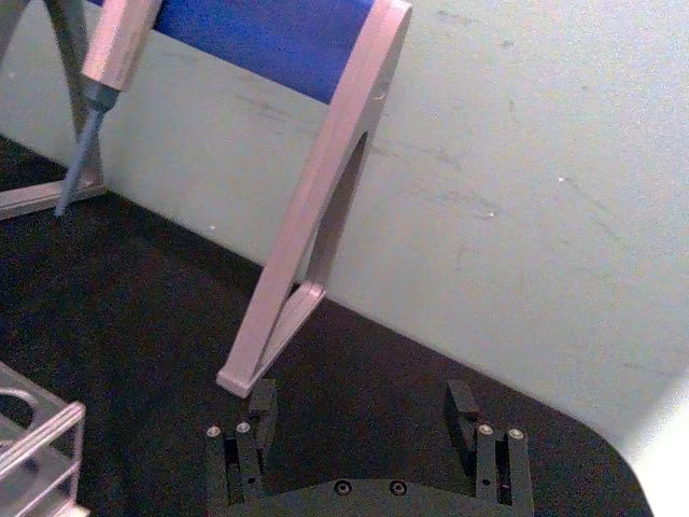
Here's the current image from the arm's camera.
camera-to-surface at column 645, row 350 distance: 15.2 in
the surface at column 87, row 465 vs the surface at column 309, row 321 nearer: the surface at column 87, row 465
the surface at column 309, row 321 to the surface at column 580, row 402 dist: 11.1 in
